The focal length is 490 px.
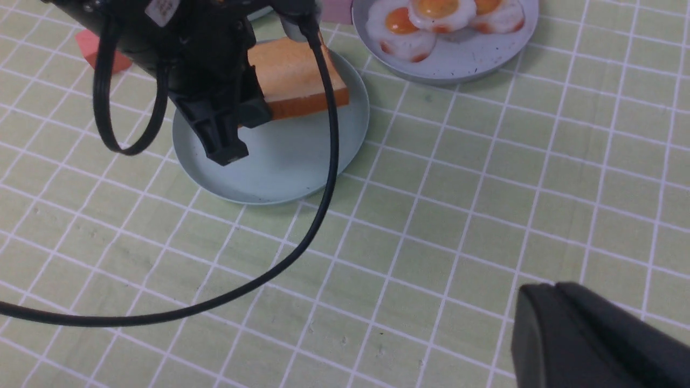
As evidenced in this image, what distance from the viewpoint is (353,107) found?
0.48m

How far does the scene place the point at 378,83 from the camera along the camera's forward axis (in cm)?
50.1

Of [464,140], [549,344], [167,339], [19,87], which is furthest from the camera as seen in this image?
[19,87]

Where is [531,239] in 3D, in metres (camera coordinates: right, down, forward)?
(0.149, 0.031, 0.414)

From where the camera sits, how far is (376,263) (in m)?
0.42

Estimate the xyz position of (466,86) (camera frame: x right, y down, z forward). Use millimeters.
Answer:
(111, -117, 490)

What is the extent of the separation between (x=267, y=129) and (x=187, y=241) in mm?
131

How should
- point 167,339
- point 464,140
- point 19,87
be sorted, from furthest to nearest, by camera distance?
point 19,87 > point 464,140 > point 167,339

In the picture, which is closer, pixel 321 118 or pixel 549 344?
pixel 549 344

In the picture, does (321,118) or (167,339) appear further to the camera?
(321,118)

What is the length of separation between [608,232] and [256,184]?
0.31 m

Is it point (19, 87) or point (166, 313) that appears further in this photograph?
point (19, 87)

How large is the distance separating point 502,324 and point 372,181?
166 mm

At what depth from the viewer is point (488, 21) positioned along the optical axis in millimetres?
515

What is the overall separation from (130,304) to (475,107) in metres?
0.36

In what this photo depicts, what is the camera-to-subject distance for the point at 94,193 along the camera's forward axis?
470mm

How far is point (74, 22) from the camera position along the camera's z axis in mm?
577

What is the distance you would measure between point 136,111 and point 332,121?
0.22m

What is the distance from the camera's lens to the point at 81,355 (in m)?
0.40

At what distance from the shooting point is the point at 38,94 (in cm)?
53.2

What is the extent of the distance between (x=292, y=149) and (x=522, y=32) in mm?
266

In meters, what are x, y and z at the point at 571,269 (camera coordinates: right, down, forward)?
(0.175, 0.054, 0.399)

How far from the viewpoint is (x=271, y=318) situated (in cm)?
40.2
